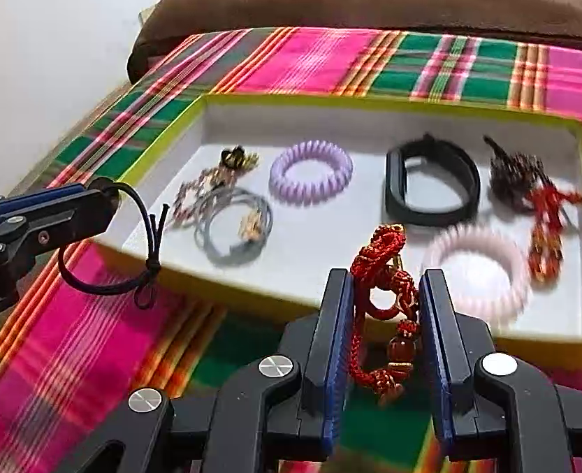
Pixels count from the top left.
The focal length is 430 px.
(1) How far apart are the point at x=346, y=229 and the point at x=485, y=382 in real space, point to point? Give it in m.
Solution: 0.170 m
(2) Report the depth value at the point at x=345, y=457. Give it in m.
Solution: 0.162 m
(3) I'd like the distance from the camera to the point at x=485, y=382. Give it in m.
Solution: 0.072 m
